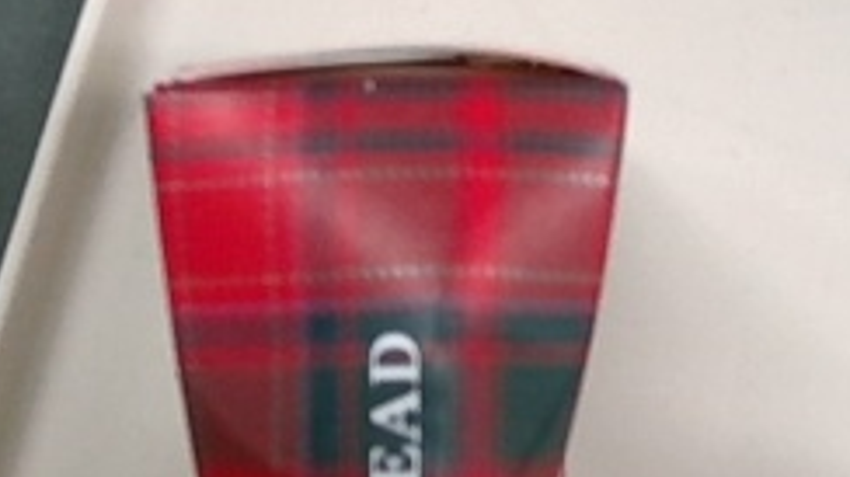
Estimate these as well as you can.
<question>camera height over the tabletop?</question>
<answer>8.9in</answer>
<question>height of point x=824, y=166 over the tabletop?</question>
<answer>0.0in</answer>
